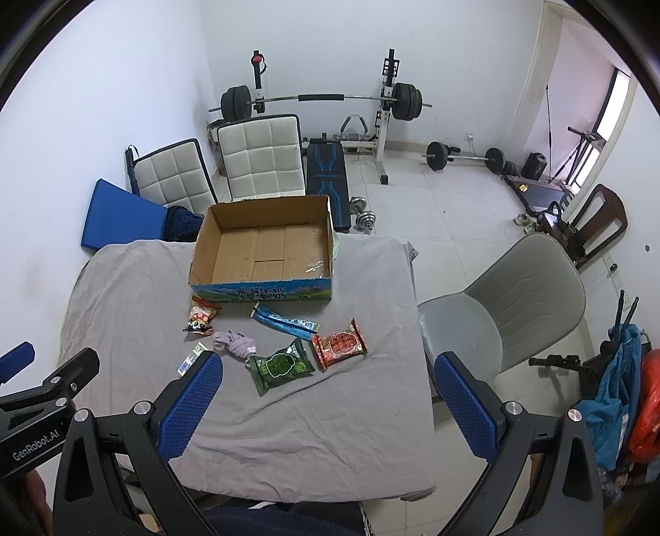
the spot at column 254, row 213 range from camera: 67 cm
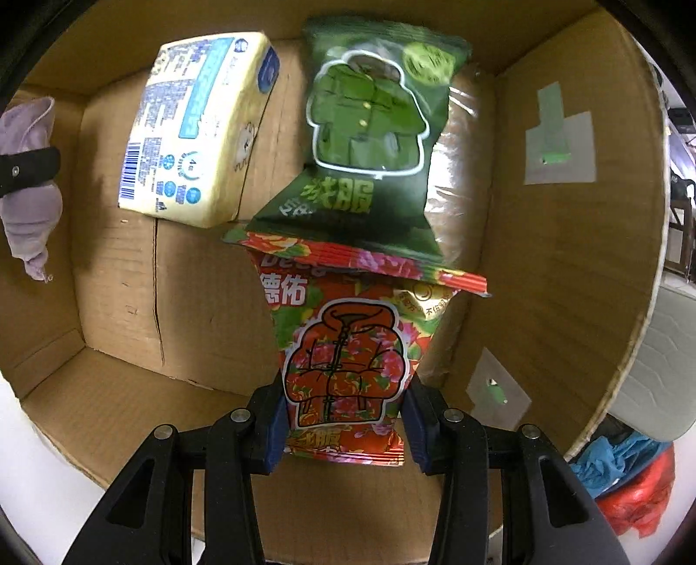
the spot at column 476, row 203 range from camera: 15 cm
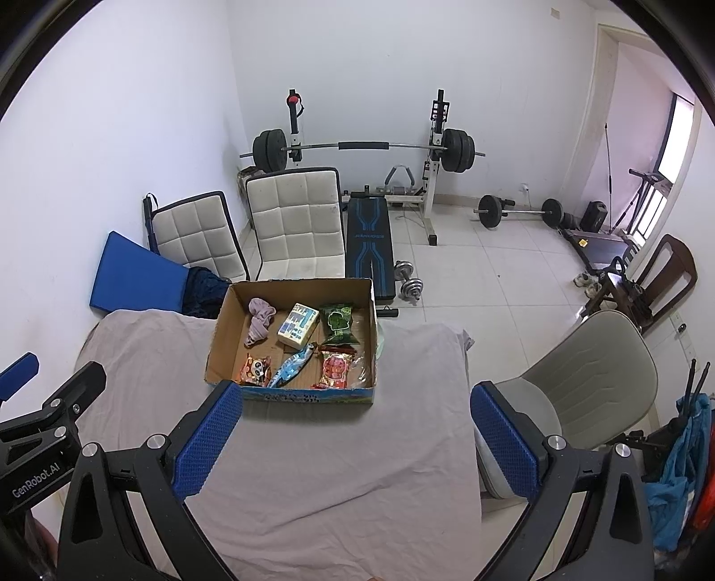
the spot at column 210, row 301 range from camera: 104 cm
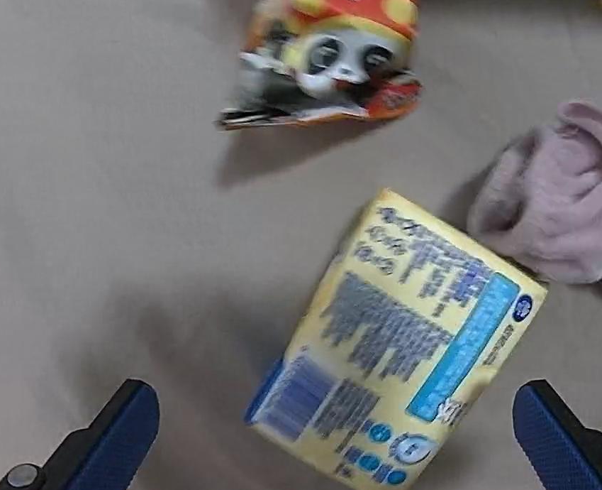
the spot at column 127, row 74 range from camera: 21 cm
